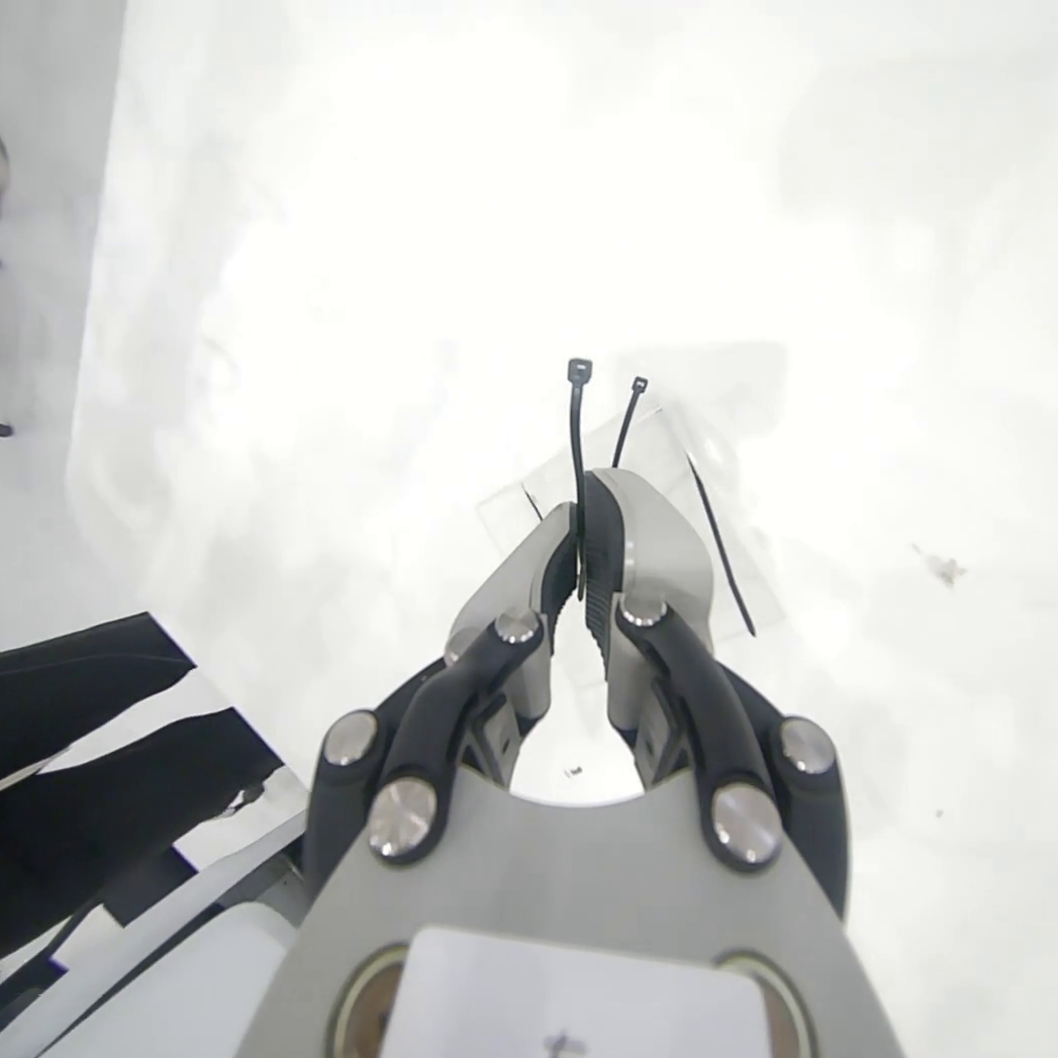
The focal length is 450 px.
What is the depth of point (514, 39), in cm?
18.7
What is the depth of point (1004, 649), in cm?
16.6
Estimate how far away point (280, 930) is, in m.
0.336
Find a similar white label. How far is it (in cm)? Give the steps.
Pixel: (588, 998)
Edge pixels: (396, 997), (764, 997)
Apparent size = 764 - 396 = 368 px
Physical size: about 3.6 cm
Depth = focal length * physical size / apparent size = 450 * 3.6 / 368 = 4.4 cm
